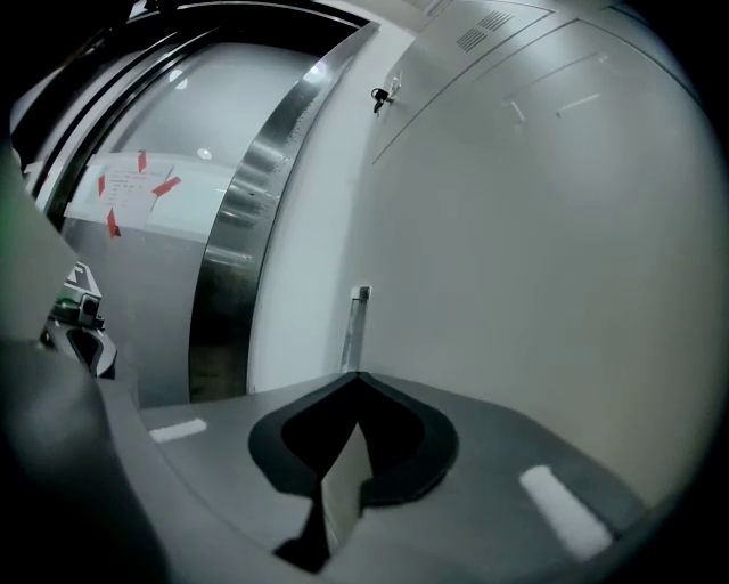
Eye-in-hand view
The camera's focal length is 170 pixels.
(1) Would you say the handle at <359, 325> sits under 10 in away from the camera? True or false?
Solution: true
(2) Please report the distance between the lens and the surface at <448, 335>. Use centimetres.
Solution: The camera is 9.0 cm from the surface at <448, 335>.
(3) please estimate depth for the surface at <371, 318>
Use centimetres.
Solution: 13.8 cm.
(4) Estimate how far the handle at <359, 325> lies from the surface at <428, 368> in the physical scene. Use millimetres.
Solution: 70 mm or so.
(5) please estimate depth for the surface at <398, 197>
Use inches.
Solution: Approximately 5.4 in.
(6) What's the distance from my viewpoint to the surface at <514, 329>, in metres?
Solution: About 0.061 m from the camera.
